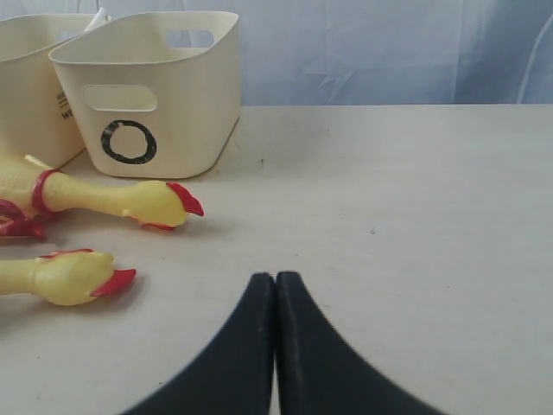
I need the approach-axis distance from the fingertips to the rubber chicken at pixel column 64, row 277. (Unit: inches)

Approx. 7.7 in.

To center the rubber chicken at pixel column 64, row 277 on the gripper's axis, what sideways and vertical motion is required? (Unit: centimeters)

16.5 cm to the left / 11.2 cm down.

